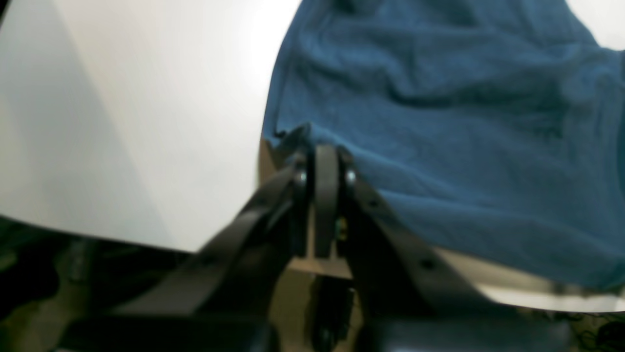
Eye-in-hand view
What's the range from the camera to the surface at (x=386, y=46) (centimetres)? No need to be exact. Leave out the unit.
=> 23
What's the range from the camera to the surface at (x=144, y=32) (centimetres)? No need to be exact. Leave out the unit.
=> 21
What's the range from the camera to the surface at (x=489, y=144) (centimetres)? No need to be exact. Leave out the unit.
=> 24
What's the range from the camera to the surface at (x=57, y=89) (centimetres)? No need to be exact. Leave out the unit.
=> 20
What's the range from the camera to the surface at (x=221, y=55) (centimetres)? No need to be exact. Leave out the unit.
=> 22
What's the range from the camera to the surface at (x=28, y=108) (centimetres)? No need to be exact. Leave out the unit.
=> 19
